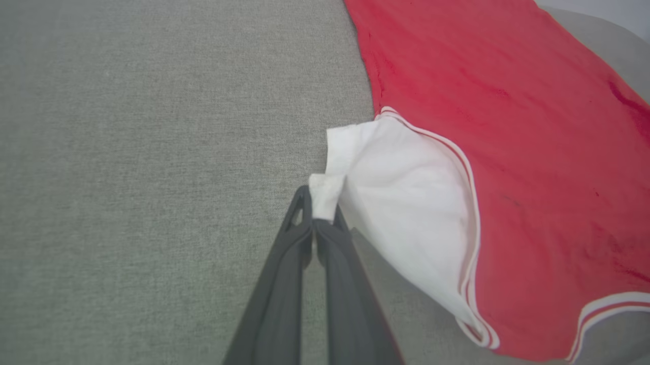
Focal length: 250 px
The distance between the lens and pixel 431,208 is 160 millimetres.
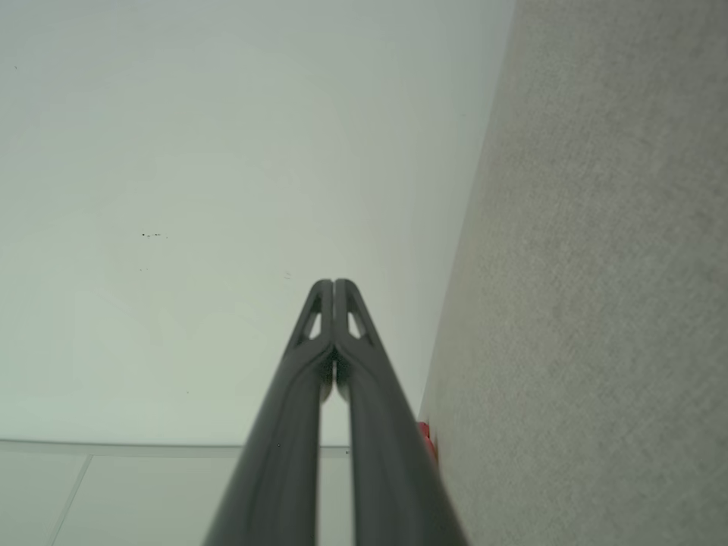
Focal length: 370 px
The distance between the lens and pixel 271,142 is 553 millimetres.
